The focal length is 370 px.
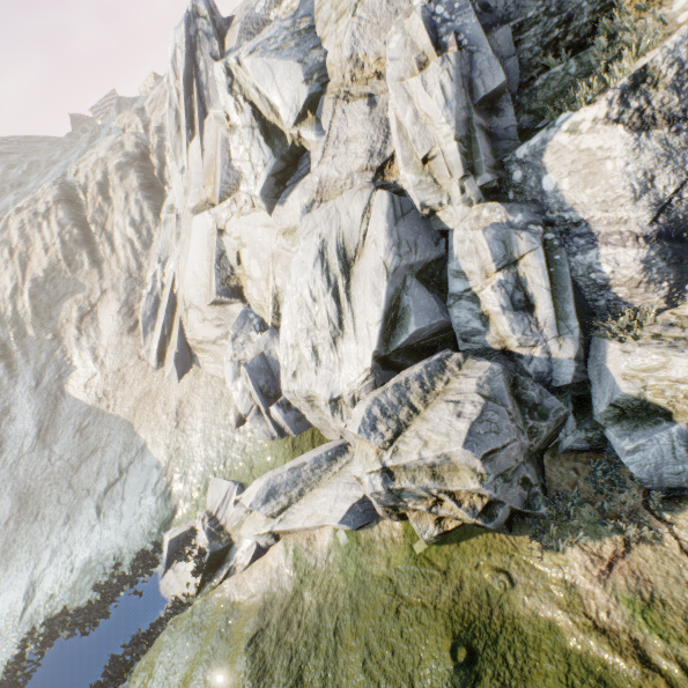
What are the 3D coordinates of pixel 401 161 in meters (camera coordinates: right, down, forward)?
(1.29, -4.08, 8.35)

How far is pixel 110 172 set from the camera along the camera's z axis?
29.6 meters

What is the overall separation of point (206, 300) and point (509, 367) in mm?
13522

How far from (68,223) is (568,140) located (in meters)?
35.0

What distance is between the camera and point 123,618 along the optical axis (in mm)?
11503

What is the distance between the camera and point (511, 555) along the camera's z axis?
20.9ft

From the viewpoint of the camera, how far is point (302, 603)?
7774mm

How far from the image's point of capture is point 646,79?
19.3 feet

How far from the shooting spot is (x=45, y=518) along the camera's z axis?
1697cm

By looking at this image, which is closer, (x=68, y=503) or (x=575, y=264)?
(x=575, y=264)

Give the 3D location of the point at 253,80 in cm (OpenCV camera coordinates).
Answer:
(-288, -839, 1183)

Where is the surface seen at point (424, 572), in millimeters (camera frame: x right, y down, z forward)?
(1505, 4275, 6882)

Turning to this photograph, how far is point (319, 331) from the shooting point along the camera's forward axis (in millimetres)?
9721

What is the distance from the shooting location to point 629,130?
20.1ft

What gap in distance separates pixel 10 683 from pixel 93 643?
3.44 m

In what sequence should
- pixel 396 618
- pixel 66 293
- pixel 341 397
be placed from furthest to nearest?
pixel 66 293 > pixel 341 397 > pixel 396 618

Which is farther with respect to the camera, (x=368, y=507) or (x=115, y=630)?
(x=115, y=630)

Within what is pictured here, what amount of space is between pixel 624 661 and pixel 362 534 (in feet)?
15.4

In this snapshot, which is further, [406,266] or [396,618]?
[406,266]

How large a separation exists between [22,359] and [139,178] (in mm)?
15347

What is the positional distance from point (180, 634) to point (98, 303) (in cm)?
2226

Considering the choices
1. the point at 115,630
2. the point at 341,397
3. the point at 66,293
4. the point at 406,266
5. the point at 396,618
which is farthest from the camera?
the point at 66,293

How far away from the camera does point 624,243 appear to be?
21.2ft
